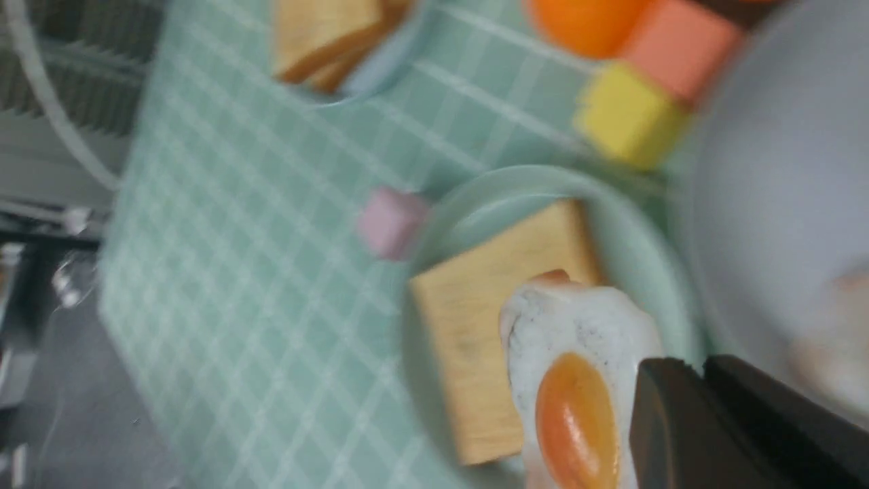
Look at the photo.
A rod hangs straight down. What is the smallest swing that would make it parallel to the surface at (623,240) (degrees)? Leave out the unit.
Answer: 71
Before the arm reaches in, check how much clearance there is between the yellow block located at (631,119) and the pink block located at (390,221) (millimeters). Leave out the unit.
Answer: 124
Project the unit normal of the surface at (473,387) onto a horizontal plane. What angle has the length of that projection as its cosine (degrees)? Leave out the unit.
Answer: 83
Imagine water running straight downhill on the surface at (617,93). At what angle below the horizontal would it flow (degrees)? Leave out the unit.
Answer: 1
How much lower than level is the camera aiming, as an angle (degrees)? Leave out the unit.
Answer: 47
